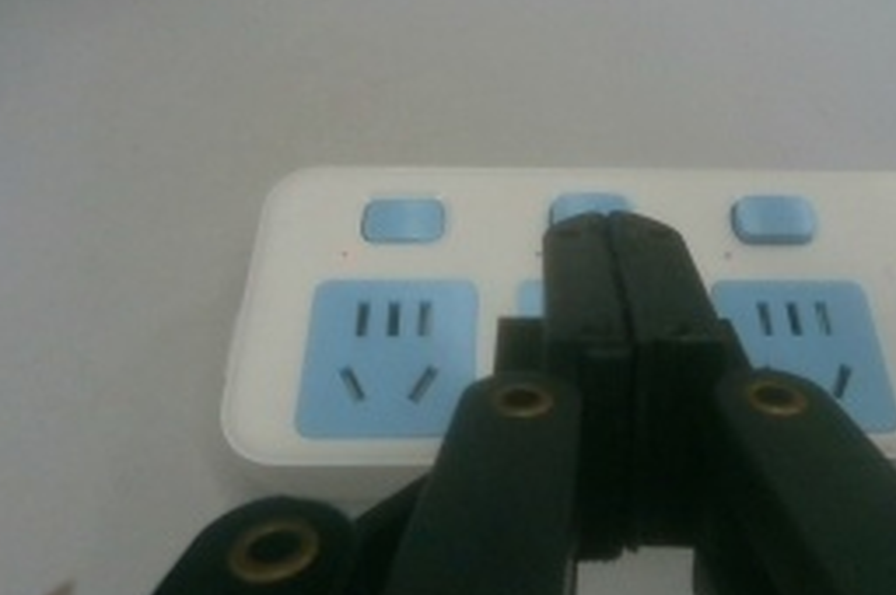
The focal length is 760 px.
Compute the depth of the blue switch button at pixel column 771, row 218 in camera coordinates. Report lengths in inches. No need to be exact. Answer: 7 in.
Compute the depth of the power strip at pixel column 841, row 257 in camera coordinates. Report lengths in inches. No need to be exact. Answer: 7 in.
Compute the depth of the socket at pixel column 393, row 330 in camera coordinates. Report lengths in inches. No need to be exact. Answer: 6 in.
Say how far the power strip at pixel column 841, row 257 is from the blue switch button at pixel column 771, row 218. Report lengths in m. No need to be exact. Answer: 0.02 m.
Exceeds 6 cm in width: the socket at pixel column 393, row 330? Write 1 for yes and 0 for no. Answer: 0
